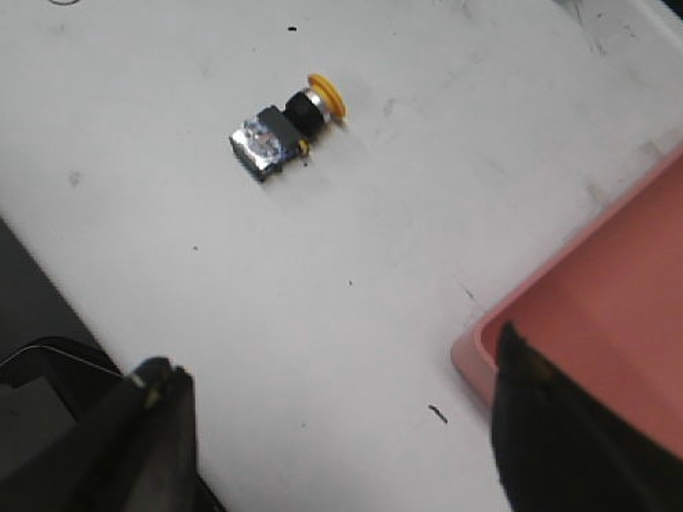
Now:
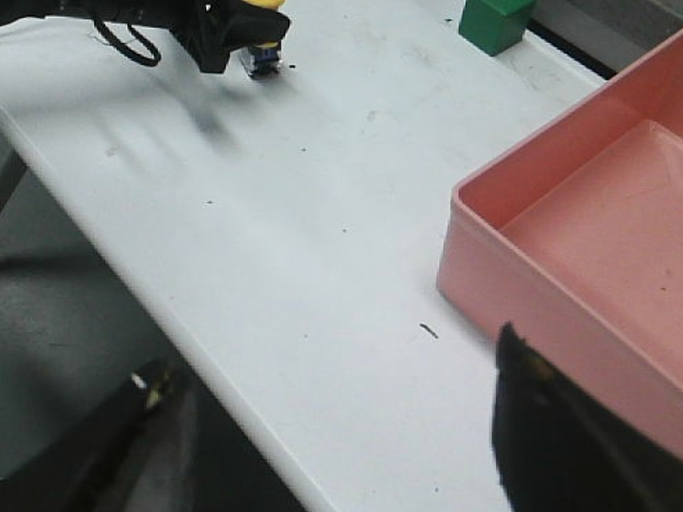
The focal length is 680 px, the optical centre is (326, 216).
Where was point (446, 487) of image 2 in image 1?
out of view
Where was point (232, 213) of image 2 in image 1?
[221, 264]
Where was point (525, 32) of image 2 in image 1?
out of view
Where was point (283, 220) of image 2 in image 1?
[280, 271]
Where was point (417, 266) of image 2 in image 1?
[432, 329]
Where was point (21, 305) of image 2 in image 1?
hidden
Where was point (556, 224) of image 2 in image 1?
[598, 271]
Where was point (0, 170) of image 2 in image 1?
out of view
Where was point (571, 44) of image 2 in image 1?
out of view
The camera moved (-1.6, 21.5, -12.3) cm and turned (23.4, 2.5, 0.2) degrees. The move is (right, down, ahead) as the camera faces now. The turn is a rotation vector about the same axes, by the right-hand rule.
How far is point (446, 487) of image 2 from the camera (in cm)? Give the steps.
Match in image 1: out of view, so can't triangulate
Depth ≈ 41.6 cm
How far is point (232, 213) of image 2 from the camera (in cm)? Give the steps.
Match in image 1: (221, 264)
Lens distortion: small
With the camera's turn undone = (221, 264) rotated by (-23.4, -2.5, -0.2) degrees = (176, 571)
Shift in y = 571 − 213 = 358 px
Pixels from centre = 571 − 216 = 355 px
Depth = (focal length × move down − pixels from centre × move ahead) ÷ shift = (680 × 21.5 − 355 × (-12.3)) ÷ 358 = (14620 − (-4366.5)) ÷ 358 = 18986.5 ÷ 358 = 53.0 cm
